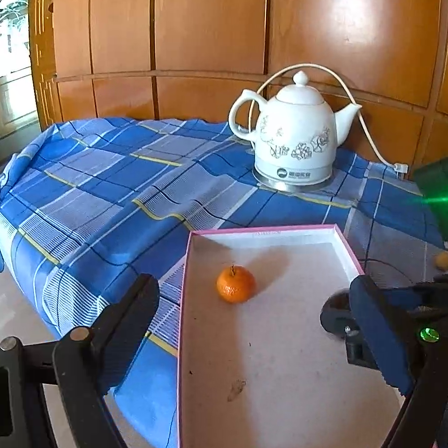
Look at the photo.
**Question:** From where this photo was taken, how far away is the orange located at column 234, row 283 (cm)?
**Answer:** 26 cm.

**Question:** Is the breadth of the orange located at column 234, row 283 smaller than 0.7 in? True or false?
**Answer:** False.

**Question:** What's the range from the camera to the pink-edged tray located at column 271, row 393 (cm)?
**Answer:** 19 cm.

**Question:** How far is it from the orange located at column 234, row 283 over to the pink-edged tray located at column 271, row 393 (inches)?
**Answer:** 4 in.

